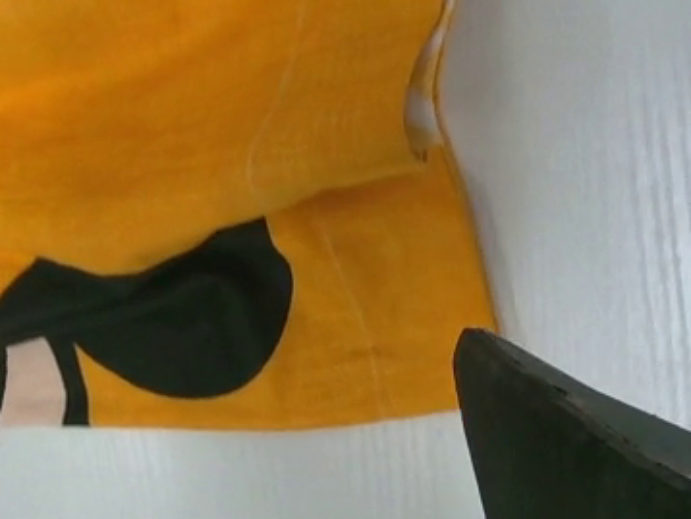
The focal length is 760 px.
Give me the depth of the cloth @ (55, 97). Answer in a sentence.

From where the picture was taken, the cloth @ (55, 97) is about 11.1 inches away.

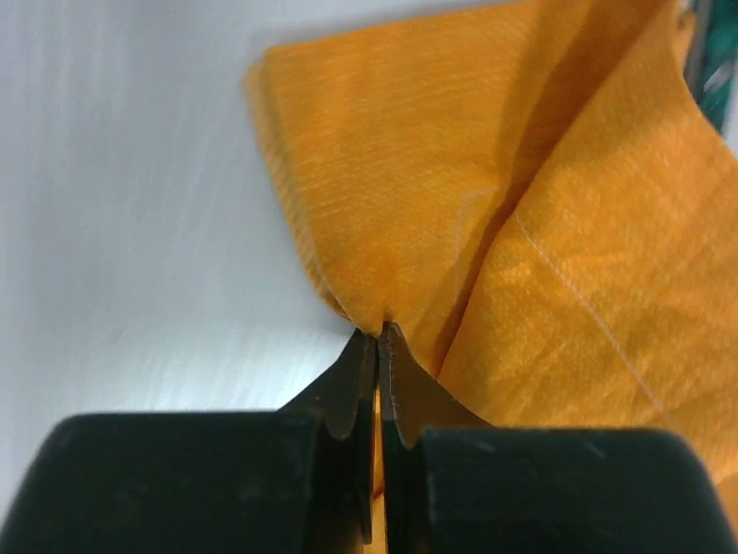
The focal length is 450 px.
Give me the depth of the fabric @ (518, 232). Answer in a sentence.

From where the picture was taken, the fabric @ (518, 232) is about 5.7 inches away.

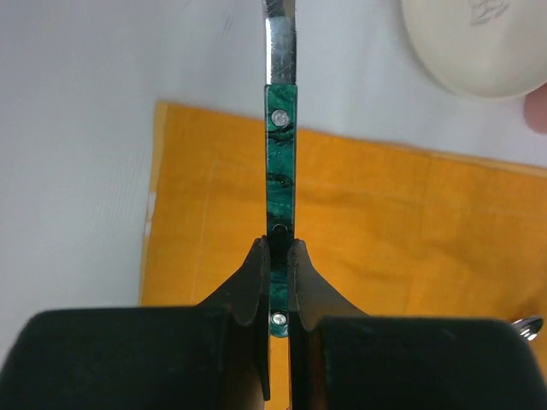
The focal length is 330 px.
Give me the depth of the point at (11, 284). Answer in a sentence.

From where the picture was taken, the point at (11, 284) is about 12.3 inches away.

